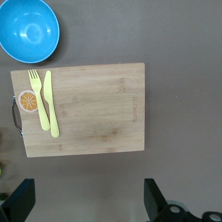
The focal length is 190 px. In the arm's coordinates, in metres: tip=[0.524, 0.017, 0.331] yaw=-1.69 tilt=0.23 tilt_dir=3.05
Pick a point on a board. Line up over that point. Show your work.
Board: at (90, 107)
Going straight down, the gripper lands at: (96, 97)
Gap right in the image ~ -0.015 m
Gap up in the image ~ -0.026 m
Image right, in the arm's axes = (cos(yaw), sin(yaw)) = (cos(-1.69), sin(-1.69)) = (-0.119, -0.993)
Image up, in the arm's axes = (-sin(yaw), cos(yaw)) = (0.993, -0.119)
Move = gap right * image right + gap up * image up = -0.015 * (-0.119, -0.993) + (-0.026) * (0.993, -0.119) = (-0.024, 0.018) m
New position = tip + move = (0.524, 0.017) + (-0.024, 0.018) = (0.500, 0.035) m
Distance to move = sqrt((-0.024)**2 + 0.018**2) = 0.030 m
Lined up before the move (within 0.02 m)? 0.030 >= 0.02, so no
